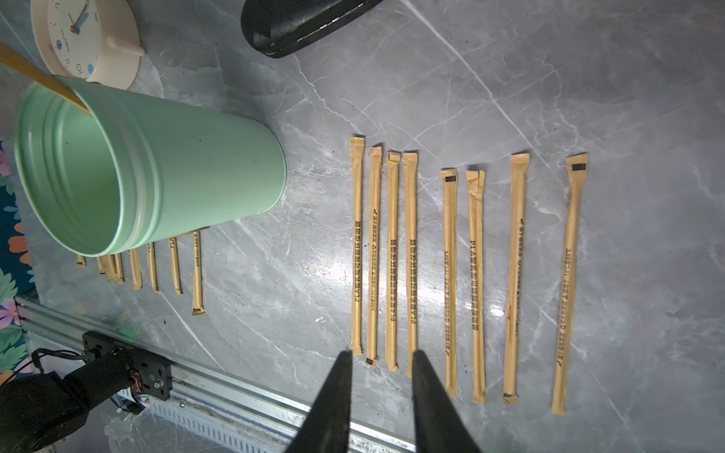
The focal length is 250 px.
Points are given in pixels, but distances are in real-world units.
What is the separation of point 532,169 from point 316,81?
225mm

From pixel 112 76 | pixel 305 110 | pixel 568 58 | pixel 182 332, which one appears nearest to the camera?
pixel 568 58

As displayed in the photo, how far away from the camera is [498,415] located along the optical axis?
27.8cm

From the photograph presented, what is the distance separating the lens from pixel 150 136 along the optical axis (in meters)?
0.17

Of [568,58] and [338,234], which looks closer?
[568,58]

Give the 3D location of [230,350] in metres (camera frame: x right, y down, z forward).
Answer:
(-0.213, 0.180, 0.377)

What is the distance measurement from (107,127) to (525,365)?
0.38m

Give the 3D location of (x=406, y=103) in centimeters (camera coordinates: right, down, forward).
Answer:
(3.1, -10.6, 24.6)

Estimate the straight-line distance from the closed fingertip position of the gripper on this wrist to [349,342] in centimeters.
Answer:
23.9

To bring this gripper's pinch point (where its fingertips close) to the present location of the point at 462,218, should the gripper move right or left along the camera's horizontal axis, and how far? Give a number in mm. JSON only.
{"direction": "right", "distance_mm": 86}

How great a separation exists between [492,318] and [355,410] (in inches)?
8.39

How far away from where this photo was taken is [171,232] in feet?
0.64

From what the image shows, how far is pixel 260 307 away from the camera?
34.5 centimetres

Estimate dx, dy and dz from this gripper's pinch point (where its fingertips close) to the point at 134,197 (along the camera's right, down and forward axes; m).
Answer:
(-0.150, -0.064, 0.063)

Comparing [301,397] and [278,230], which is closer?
[278,230]

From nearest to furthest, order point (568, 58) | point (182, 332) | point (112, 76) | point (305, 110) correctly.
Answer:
point (568, 58) < point (305, 110) < point (112, 76) < point (182, 332)

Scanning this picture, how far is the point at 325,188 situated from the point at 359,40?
14.2cm

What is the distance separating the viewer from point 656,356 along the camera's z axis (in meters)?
0.23

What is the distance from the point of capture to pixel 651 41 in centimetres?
19.0

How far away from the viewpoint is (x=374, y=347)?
0.30 metres

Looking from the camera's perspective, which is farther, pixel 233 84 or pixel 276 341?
pixel 276 341

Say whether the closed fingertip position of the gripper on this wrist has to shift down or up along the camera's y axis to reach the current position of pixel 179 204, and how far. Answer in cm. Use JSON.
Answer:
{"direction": "up", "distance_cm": 6.1}

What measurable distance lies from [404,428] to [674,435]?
0.26 m

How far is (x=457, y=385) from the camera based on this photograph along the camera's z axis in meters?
0.28

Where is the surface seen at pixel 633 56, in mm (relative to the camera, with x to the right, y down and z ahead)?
(199, -117, 194)

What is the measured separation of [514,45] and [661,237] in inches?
7.57

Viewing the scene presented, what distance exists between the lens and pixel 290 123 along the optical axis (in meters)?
0.28
